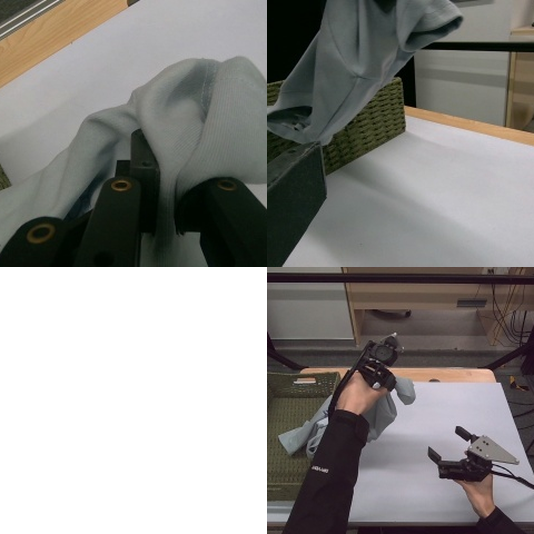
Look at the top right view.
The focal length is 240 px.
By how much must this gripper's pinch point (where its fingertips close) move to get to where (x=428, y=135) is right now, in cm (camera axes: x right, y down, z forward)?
(4.3, -0.3, 40.0)

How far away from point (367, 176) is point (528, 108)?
1715 millimetres

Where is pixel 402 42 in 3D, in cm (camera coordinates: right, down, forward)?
(0.2, -7.4, 19.7)

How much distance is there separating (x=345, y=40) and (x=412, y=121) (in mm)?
387

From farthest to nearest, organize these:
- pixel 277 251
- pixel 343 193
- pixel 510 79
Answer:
pixel 510 79
pixel 343 193
pixel 277 251

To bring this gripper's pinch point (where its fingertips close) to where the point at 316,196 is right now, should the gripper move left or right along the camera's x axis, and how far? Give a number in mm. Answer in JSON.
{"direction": "left", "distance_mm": 48}

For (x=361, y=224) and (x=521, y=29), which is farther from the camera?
(x=521, y=29)

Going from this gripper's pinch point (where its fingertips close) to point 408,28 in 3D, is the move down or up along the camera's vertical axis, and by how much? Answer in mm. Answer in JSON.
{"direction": "up", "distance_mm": 91}

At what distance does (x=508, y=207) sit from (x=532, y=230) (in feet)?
0.135

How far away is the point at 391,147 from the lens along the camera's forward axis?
1.587 ft

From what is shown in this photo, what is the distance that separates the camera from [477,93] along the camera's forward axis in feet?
5.035

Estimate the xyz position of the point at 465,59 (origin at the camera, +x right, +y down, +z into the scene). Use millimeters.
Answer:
(413, -468, 1498)

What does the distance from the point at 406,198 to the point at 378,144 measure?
17.5 cm

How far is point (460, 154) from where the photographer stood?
42.8 cm

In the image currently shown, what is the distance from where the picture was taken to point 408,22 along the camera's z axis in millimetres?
194

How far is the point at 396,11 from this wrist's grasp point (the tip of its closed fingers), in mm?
138

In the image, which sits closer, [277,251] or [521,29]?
[277,251]

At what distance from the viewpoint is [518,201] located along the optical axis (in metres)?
0.303

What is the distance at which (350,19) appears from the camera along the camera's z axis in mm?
210

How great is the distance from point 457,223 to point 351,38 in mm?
232

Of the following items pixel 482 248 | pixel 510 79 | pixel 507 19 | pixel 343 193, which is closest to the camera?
pixel 482 248

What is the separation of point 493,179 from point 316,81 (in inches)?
10.79

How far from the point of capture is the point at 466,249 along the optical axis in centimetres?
25.1

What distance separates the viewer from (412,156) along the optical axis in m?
0.441

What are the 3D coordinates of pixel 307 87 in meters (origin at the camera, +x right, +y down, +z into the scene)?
(-0.107, -0.054, 0.291)

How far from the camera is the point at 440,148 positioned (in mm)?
453

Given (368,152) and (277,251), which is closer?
(277,251)
